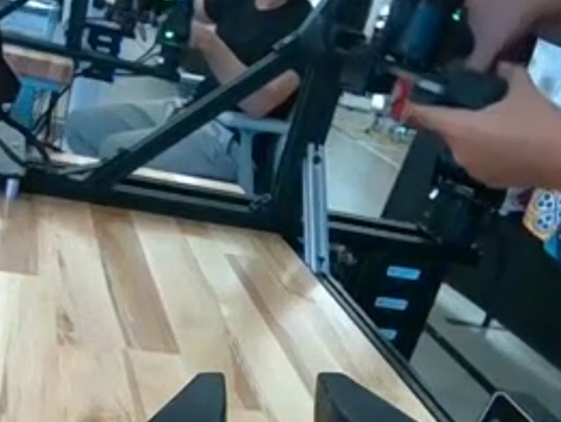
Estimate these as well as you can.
The camera sees the surface at (x=177, y=201) at a depth of 783 mm.
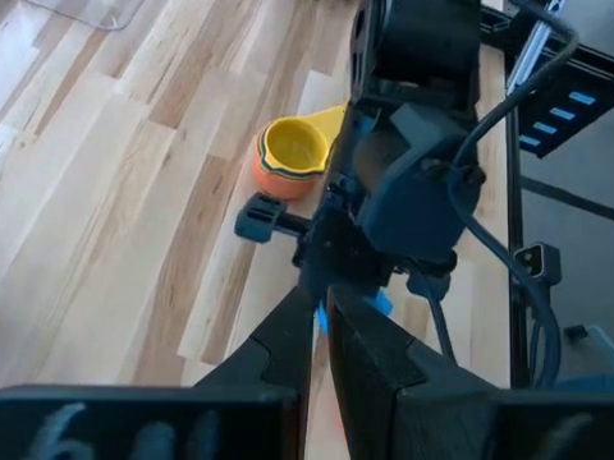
The camera sees the yellow cup at (x=293, y=145) at a depth of 478 mm.
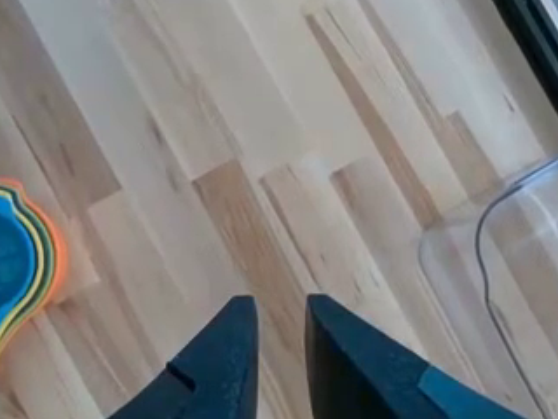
The camera sees the surface at (x=492, y=70) at a depth of 451 mm.
